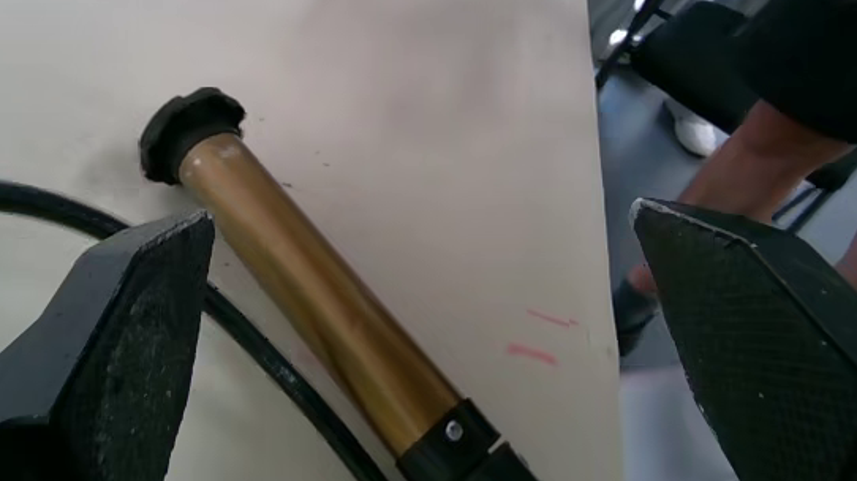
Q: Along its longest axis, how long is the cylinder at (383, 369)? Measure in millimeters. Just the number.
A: 131
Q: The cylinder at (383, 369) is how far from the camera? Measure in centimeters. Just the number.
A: 19.3
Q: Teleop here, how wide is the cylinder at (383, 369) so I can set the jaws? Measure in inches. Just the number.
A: 1.1
